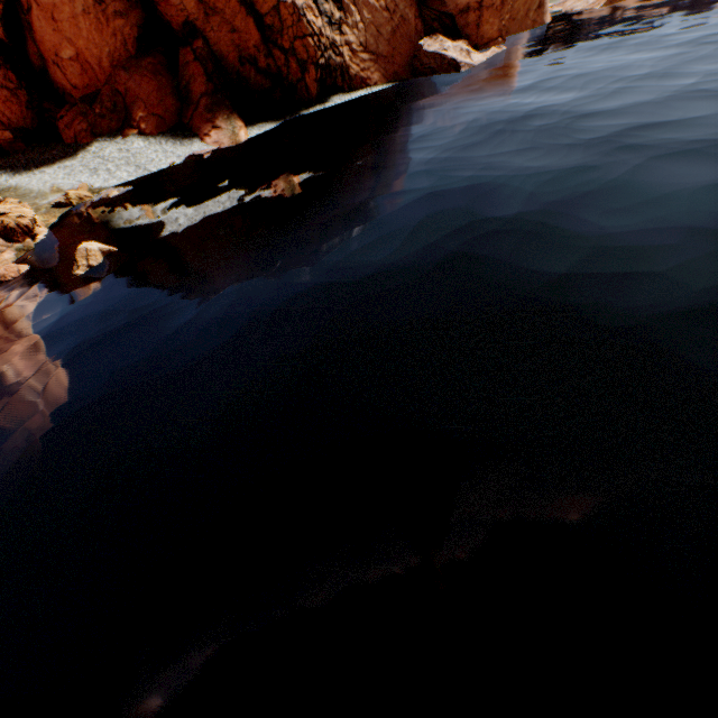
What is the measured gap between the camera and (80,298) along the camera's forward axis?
15.4 meters

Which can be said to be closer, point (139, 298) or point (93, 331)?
point (93, 331)

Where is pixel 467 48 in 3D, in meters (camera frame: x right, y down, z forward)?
(10.91, -31.27, 36.19)

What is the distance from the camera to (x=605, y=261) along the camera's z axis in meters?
10.5

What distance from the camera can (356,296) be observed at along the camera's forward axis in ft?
38.0

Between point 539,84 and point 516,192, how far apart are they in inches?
713

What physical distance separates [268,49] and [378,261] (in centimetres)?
3343

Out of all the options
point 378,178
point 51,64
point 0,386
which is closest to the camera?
point 0,386

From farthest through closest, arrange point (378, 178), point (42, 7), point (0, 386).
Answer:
point (42, 7)
point (378, 178)
point (0, 386)

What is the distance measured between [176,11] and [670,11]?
4696 cm

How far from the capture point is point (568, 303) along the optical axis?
957 cm

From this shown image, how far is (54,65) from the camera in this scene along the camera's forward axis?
34.7 meters

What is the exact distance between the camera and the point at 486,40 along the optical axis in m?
40.6

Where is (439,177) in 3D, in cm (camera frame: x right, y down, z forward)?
(385, -869, 1722)

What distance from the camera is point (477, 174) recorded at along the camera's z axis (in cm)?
1669

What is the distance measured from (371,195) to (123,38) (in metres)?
33.9

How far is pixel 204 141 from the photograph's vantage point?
31.5 metres

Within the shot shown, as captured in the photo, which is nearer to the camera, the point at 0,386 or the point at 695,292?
the point at 695,292

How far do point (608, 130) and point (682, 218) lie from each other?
908 centimetres

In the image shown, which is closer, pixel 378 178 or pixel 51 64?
pixel 378 178

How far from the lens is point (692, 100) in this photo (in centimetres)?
1800

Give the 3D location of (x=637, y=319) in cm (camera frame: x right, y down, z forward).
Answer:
(678, -97, 873)

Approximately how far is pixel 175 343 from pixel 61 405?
3.57m
